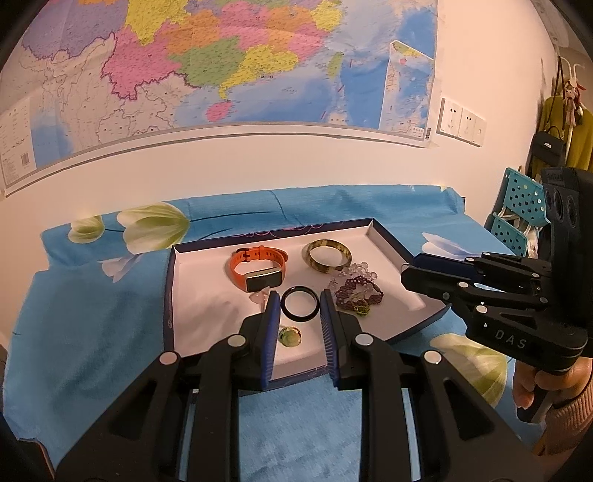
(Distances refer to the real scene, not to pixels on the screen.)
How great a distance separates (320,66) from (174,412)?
0.393 m

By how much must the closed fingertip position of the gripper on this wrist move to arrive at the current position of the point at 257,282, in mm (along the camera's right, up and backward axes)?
(-44, -12, -110)

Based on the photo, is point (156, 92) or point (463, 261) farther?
point (156, 92)

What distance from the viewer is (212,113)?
270 millimetres

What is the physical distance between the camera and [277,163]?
13.76 inches

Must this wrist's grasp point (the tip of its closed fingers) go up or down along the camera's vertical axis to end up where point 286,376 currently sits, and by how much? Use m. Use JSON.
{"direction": "down", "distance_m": 0.068}

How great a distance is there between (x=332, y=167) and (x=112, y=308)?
1.305 feet

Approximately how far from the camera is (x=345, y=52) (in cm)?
26.5

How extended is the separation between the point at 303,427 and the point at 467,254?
15.48 inches

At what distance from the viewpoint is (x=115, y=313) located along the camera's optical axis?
18.7 cm

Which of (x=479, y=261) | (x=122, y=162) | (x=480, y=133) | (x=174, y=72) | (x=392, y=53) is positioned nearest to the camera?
(x=479, y=261)

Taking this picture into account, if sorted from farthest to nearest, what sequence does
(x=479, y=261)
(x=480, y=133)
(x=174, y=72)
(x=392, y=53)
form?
(x=480, y=133) > (x=392, y=53) > (x=174, y=72) > (x=479, y=261)

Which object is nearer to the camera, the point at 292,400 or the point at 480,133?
the point at 292,400

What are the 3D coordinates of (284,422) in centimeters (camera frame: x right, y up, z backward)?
(-1.1, -14.7, -13.9)

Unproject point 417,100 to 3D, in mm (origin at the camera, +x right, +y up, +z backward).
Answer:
(241, 279, -353)

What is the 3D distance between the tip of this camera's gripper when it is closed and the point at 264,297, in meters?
0.115

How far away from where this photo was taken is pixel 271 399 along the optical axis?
155 mm

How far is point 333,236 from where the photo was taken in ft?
1.097

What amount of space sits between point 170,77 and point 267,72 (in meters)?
0.137

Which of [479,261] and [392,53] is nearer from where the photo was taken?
[479,261]

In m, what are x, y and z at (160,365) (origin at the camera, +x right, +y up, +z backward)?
(-0.048, -0.045, -0.060)

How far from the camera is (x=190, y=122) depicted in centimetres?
26.5

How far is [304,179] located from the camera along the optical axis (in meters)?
0.381

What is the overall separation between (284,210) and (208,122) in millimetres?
184

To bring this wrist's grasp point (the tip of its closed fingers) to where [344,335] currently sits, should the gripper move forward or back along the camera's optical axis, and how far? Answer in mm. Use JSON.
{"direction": "back", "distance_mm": 48}

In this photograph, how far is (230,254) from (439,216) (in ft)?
1.488

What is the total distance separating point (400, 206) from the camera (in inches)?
17.85
